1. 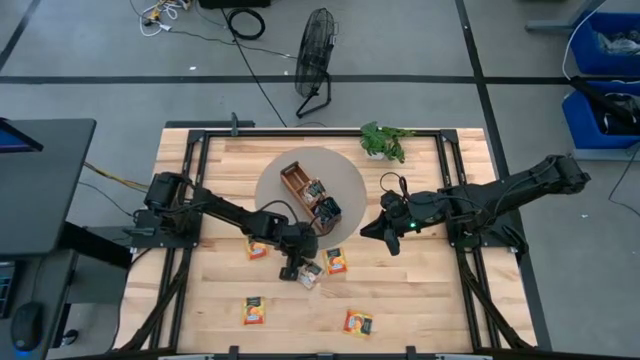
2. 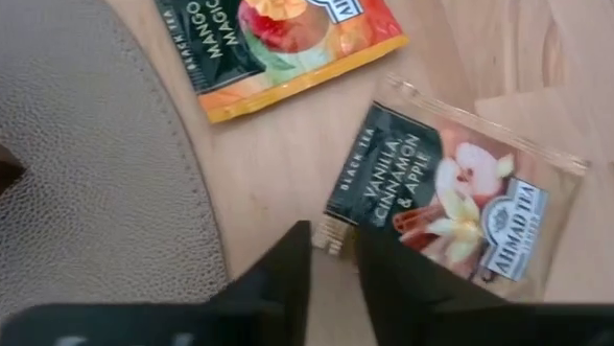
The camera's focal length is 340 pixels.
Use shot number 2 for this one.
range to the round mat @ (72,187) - 3.4 inches
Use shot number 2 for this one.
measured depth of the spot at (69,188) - 3.4 inches
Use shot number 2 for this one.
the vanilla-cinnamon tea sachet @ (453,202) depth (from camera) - 4.1 inches
